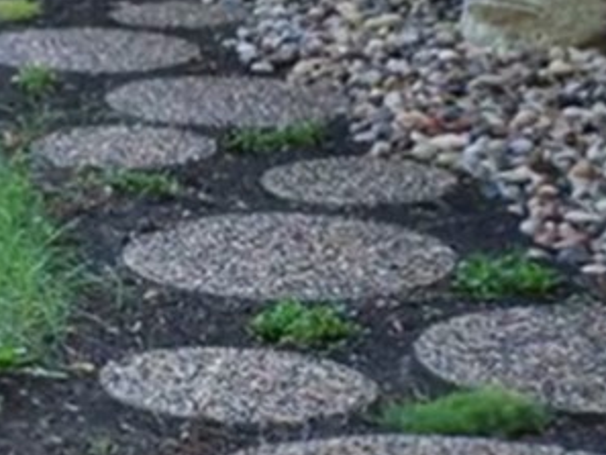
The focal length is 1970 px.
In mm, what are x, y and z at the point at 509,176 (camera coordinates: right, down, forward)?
(317, -78, 3049)

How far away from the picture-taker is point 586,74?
3.58 metres

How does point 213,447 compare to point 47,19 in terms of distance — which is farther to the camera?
point 47,19

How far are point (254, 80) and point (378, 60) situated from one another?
0.87ft

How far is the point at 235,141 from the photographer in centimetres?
319

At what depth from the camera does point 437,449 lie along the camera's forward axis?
6.67 feet

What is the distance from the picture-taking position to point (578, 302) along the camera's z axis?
2521 millimetres

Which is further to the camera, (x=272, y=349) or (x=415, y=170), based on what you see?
(x=415, y=170)

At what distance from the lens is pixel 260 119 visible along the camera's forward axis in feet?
11.1

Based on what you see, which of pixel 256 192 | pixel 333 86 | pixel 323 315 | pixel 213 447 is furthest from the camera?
pixel 333 86

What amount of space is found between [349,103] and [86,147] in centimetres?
60

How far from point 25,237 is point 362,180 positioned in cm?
62

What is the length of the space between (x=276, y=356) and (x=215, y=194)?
0.67m

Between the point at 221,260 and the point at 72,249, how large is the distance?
20 cm

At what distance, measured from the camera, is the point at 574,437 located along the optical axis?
2.10 m

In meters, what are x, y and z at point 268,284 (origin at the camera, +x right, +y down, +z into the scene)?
(-0.04, 0.07, 2.54)

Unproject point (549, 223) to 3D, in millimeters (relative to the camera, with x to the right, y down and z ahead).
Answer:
(353, -6, 2836)

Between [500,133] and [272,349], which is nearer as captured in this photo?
[272,349]

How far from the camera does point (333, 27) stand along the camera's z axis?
13.3 feet

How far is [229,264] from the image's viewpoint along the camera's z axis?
262cm

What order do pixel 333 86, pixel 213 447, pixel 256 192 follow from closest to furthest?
1. pixel 213 447
2. pixel 256 192
3. pixel 333 86

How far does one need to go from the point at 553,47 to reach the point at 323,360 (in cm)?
157

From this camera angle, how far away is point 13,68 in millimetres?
3664
